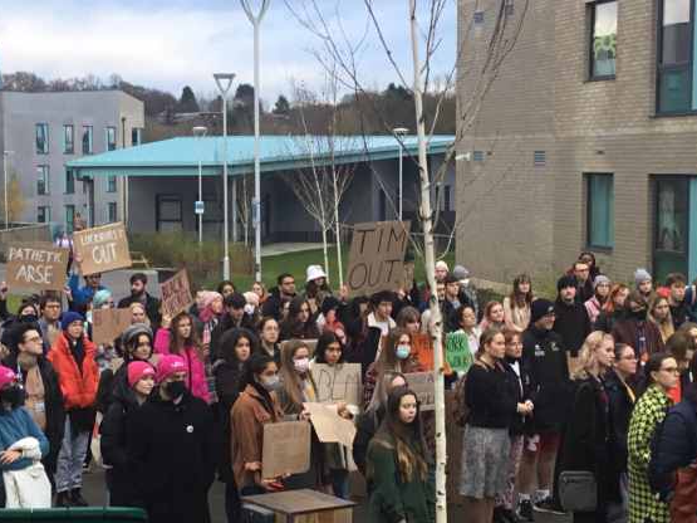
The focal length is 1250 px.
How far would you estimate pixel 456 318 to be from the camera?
1259cm

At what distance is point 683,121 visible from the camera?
2230 cm

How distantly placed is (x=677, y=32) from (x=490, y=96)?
7.93 m

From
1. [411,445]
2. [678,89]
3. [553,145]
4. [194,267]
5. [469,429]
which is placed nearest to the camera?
[411,445]

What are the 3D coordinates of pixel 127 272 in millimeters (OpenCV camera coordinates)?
(-9039, 437, 50896)

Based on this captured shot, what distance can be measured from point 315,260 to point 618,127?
87.2 feet

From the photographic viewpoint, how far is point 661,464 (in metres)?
7.57

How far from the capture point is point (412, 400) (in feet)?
28.1

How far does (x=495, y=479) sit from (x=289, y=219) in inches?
2084

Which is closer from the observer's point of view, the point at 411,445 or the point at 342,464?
the point at 411,445

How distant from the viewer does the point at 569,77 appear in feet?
86.0

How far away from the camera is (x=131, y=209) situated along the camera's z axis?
58971 mm

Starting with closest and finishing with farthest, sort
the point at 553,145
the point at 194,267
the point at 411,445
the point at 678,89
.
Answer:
the point at 411,445, the point at 678,89, the point at 553,145, the point at 194,267

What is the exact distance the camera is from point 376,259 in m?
12.7

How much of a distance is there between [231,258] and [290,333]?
31.1 metres

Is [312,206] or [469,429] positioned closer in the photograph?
[469,429]

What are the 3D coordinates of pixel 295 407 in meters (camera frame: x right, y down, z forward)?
(-0.41, 1.13, 9.63)

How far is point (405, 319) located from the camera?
442 inches

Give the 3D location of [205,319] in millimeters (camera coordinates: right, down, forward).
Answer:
(-1534, 626, 13345)

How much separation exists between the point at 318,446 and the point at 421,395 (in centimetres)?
110

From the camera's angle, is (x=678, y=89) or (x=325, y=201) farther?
(x=325, y=201)

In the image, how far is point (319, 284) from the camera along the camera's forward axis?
598 inches

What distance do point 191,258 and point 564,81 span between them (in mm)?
20652
